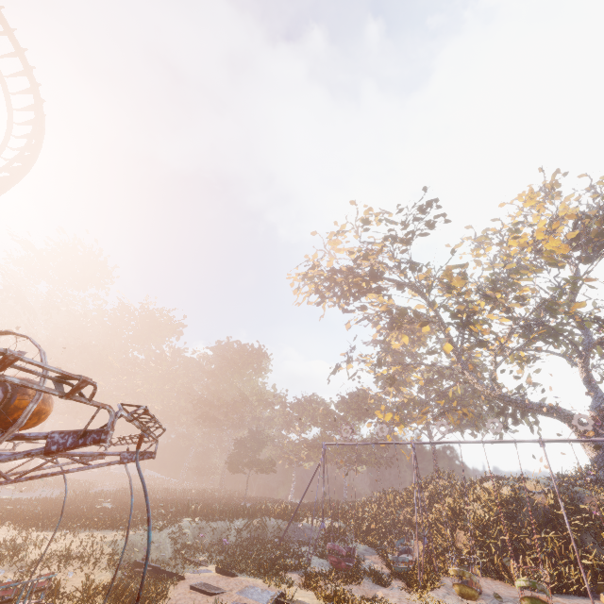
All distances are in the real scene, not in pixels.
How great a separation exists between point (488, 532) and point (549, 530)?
126 inches

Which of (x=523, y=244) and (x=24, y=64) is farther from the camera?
(x=523, y=244)

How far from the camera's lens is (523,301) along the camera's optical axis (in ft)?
82.0

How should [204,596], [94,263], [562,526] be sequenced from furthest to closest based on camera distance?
[94,263]
[562,526]
[204,596]

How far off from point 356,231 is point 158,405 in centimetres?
6386

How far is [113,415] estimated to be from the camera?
2498 millimetres

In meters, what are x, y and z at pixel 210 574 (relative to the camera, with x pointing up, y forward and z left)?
(-12.31, 13.66, 4.12)

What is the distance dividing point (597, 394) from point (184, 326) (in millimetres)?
69811

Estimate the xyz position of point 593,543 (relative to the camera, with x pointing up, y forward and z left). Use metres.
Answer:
(-12.89, 16.14, -15.56)

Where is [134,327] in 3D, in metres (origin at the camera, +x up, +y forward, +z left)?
(-5.72, 66.56, 36.92)

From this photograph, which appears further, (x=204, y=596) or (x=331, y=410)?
(x=331, y=410)

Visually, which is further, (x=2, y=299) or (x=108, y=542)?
(x=2, y=299)

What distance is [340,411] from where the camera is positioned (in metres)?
55.5

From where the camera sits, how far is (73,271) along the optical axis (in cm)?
5981

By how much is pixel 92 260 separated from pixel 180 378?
33.0 metres

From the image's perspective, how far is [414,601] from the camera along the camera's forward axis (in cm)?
1193

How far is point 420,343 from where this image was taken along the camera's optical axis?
51812mm

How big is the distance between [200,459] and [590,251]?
68.4m

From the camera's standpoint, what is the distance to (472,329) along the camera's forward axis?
904 inches

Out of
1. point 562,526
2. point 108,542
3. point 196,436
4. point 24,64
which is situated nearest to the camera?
point 108,542

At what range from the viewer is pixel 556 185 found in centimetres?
3547

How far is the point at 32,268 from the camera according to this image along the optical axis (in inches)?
2140

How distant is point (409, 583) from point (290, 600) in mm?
7046
